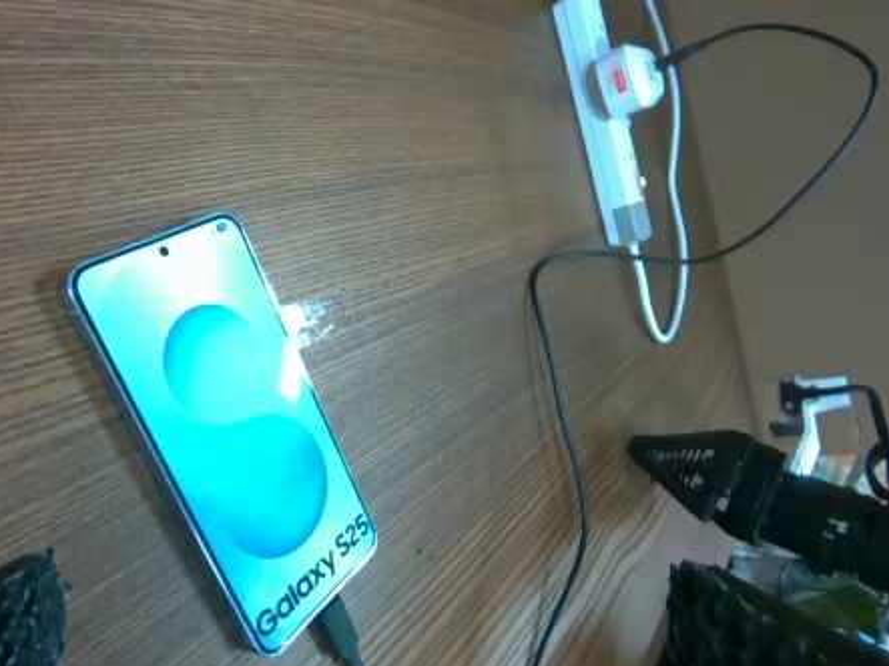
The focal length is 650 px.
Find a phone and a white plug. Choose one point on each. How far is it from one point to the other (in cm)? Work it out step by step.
Phone: at (173, 303), depth ≈ 21.3 cm
White plug: at (629, 79), depth ≈ 49.0 cm
Difference in the image plane ≈ 32.3 cm
Depth difference = 49.0 - 21.3 = 27.7 cm
Distance = sqrt(difference in the image plane^2 + depth difference^2) = sqrt(32.3^2 + 27.7^2) = 42.6 cm
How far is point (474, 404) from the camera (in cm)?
35.4
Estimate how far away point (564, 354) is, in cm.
44.7
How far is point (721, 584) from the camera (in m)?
0.087
